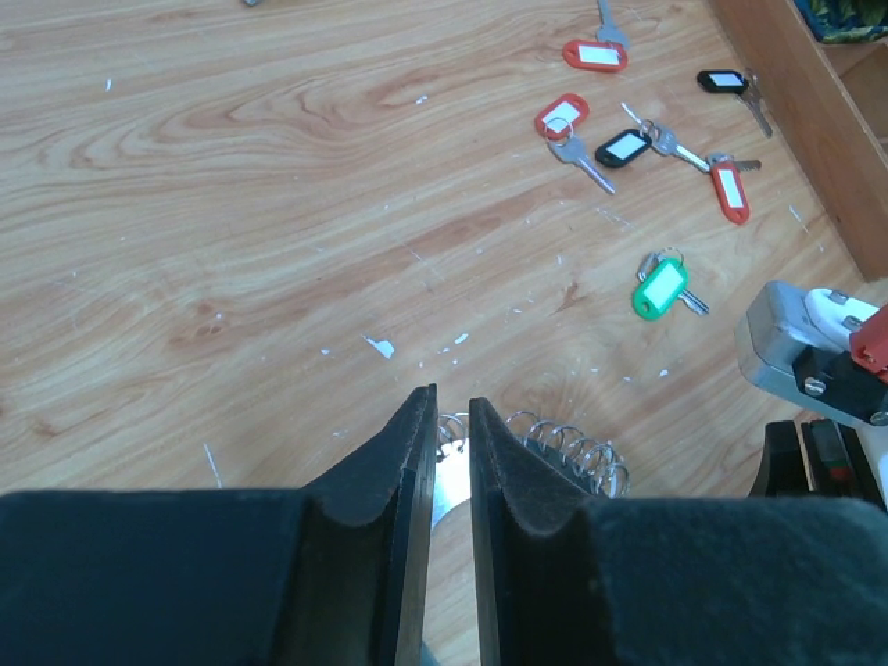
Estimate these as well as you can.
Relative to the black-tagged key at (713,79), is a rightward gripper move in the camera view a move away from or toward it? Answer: toward
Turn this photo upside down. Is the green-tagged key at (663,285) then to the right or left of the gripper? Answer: left
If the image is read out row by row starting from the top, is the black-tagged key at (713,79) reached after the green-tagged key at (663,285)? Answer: no
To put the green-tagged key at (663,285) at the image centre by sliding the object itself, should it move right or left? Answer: left
